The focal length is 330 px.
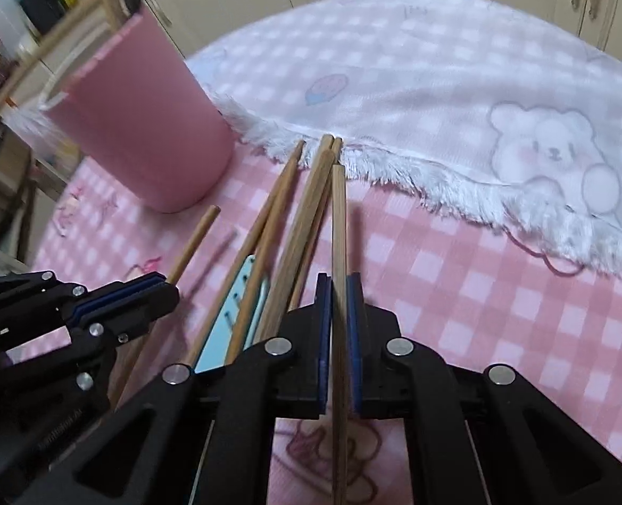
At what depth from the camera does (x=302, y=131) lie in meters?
0.18

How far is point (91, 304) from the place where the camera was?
0.432 feet

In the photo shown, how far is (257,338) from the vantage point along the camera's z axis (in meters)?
0.15

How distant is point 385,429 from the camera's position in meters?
0.12

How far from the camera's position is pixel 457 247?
136mm

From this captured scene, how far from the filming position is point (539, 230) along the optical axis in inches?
4.67

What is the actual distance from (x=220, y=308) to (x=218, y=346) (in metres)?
0.02

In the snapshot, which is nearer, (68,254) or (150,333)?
(150,333)

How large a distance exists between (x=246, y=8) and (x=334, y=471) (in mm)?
1199

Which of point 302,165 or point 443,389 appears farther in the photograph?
point 302,165

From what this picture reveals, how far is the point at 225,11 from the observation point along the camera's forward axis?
85.3 cm

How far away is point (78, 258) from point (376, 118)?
253 mm

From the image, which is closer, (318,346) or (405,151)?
(318,346)

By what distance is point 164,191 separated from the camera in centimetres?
18.1

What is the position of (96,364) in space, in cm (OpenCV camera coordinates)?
(-8.8, 5.0, 10.8)

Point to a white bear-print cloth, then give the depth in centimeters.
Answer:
(496,86), 15.2 centimeters

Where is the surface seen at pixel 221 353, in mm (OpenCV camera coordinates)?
(-44, 51, 152)

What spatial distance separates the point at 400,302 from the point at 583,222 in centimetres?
9.3
